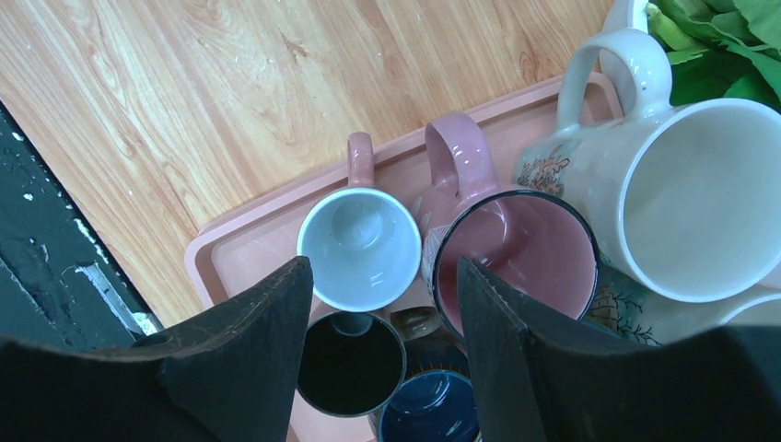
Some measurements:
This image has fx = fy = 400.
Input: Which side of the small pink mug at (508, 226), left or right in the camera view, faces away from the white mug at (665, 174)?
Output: Left
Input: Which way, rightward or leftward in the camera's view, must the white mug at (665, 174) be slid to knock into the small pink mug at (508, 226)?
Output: Leftward
